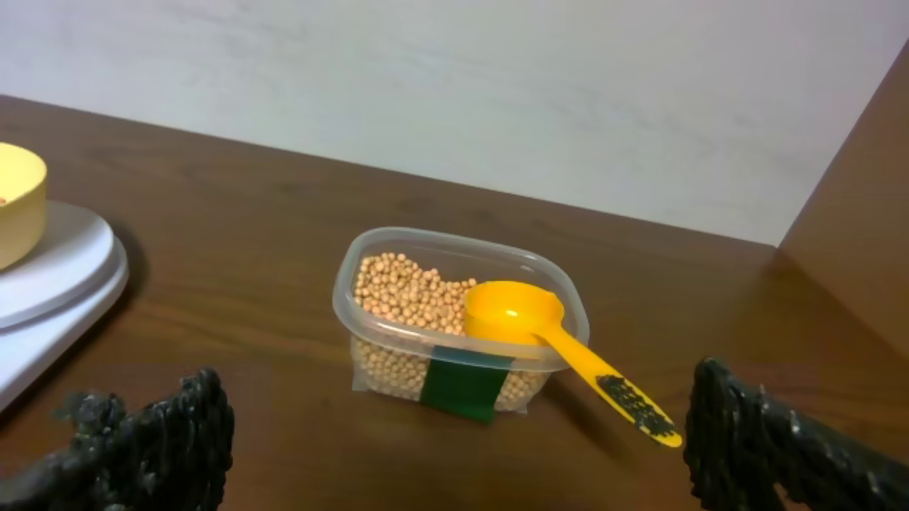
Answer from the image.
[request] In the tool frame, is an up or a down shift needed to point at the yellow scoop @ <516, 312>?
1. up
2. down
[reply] 2. down
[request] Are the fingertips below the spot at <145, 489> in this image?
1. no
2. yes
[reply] 1. no
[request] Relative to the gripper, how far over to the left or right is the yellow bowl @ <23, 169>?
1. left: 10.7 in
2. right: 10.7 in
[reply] 1. left: 10.7 in
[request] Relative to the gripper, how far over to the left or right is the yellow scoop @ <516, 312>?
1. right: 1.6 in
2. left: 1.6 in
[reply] 1. right: 1.6 in
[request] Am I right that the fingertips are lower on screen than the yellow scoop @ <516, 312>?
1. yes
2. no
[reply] 1. yes
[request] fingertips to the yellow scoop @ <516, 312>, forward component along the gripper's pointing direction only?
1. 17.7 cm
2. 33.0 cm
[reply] 1. 17.7 cm
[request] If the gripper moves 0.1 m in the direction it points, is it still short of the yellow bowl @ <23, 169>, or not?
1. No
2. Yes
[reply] 2. Yes
